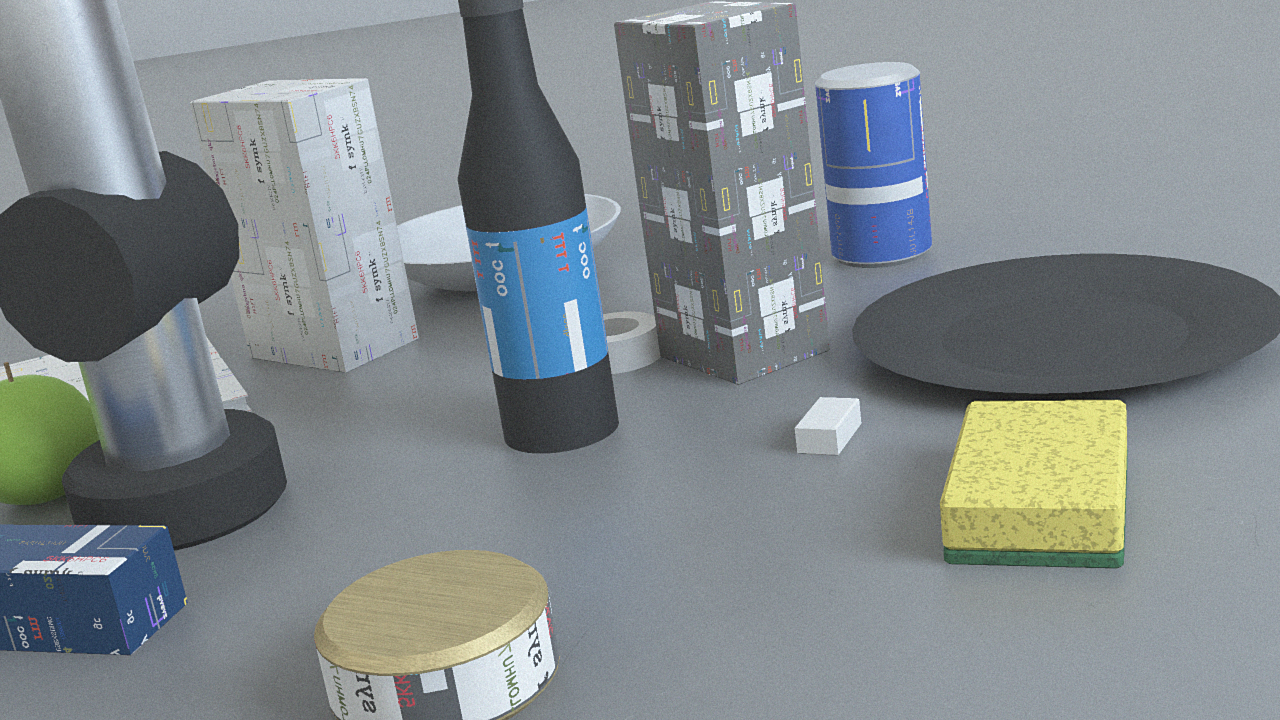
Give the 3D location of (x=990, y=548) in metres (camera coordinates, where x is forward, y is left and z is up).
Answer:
(0.574, -0.135, -0.073)

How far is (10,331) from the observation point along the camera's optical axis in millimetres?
1110

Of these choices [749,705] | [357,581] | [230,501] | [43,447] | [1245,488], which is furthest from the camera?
[43,447]

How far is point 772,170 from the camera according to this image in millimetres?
780

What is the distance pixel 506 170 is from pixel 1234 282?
1.313 ft

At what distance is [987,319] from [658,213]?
0.193 meters

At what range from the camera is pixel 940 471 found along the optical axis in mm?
663

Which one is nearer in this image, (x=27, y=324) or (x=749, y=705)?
(x=749, y=705)

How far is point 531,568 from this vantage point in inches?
21.82

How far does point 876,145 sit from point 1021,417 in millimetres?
334

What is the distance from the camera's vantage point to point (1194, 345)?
0.743 meters

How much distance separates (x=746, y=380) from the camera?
800mm

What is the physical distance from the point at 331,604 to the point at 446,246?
0.598 meters

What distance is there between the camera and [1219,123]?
120.8 centimetres

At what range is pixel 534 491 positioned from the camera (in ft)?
2.307

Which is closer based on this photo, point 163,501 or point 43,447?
point 163,501

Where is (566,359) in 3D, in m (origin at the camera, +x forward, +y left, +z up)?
(0.730, 0.036, 0.000)
